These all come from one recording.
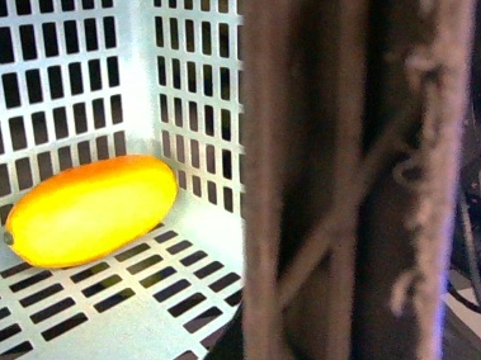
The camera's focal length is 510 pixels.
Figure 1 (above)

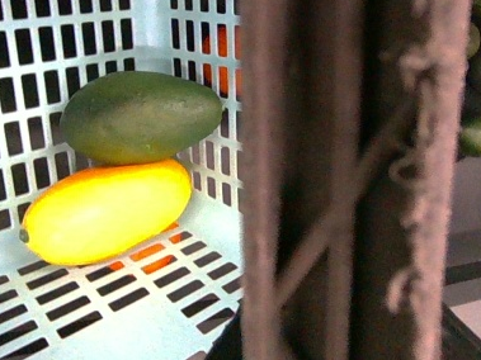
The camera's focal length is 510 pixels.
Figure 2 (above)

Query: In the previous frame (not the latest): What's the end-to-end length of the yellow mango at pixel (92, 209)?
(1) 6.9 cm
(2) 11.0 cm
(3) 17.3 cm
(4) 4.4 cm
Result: 2
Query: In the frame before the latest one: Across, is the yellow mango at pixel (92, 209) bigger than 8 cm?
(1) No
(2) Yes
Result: 1
